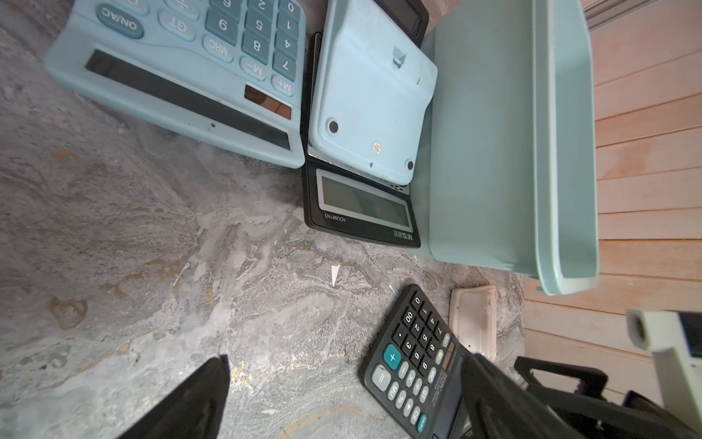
For the TCP to reach the blue calculator at (198, 66), what translation is needed in the TCP frame? (in m) A rough figure will do.
Answer: Left by 0.08 m, up by 0.10 m, forward by 0.10 m.
